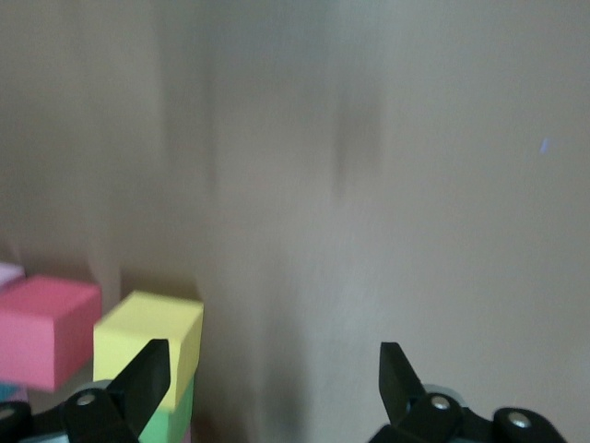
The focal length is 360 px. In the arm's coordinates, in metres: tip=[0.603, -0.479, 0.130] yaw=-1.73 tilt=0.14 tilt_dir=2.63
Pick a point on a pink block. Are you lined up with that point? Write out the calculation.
Pink block: at (50, 314)
Spot straight below the gripper: (293, 264)
Offset right in the image ≈ -0.177 m
Offset up in the image ≈ -0.020 m
Image right, in the arm's axes = (cos(yaw), sin(yaw)) = (cos(-1.73), sin(-1.73)) = (-0.159, -0.987)
Image up, in the arm's axes = (-sin(yaw), cos(yaw)) = (0.987, -0.159)
Move = offset right * image right + offset up * image up = -0.177 * (-0.159, -0.987) + (-0.020) * (0.987, -0.159) = (0.008, 0.178) m
Target = tip + move = (0.603, -0.479) + (0.008, 0.178) = (0.611, -0.301) m
Length of the move = sqrt(0.008^2 + 0.178^2) = 0.178 m
Lined up (within 0.02 m)? 0.178 >= 0.02, so no
